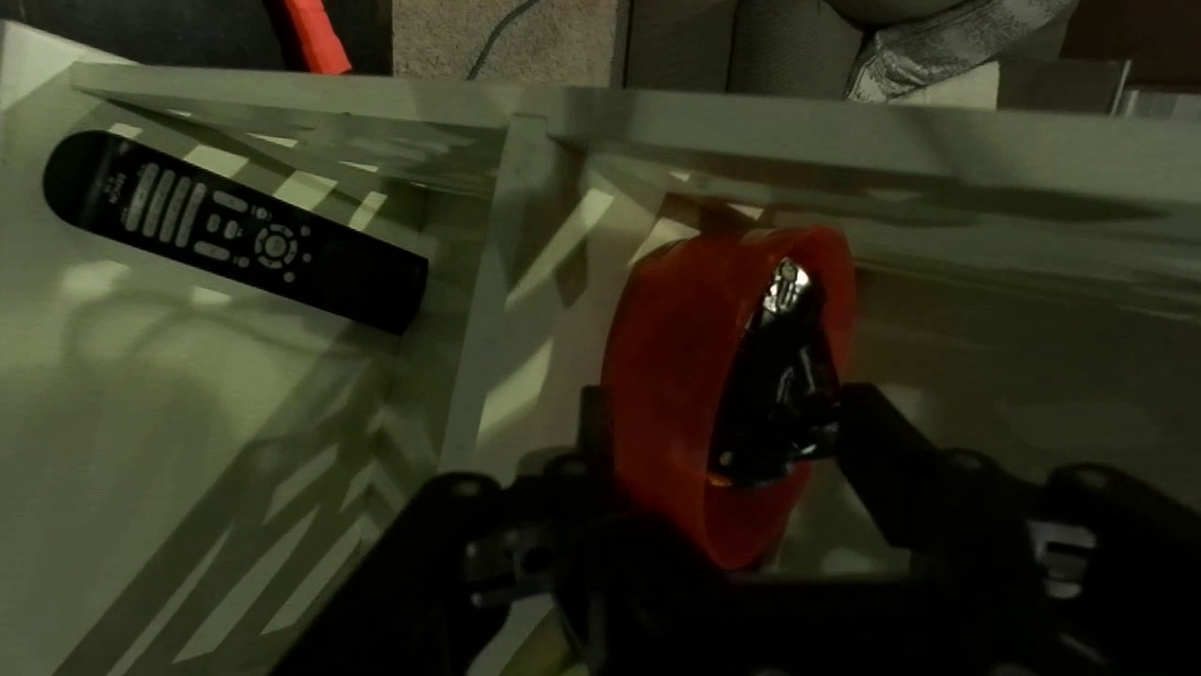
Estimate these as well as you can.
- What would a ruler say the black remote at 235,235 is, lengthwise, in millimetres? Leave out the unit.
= 236
